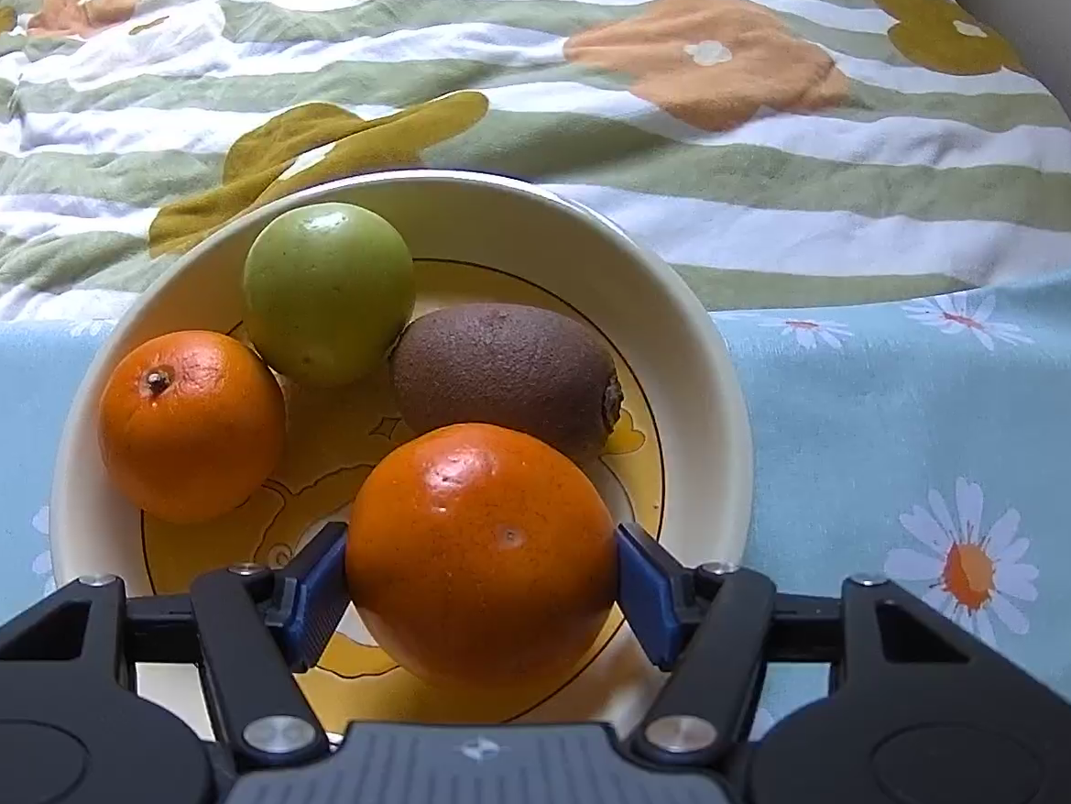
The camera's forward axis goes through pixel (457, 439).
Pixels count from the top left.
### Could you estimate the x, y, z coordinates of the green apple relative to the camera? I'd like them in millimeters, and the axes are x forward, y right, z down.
(193, -42, -29)

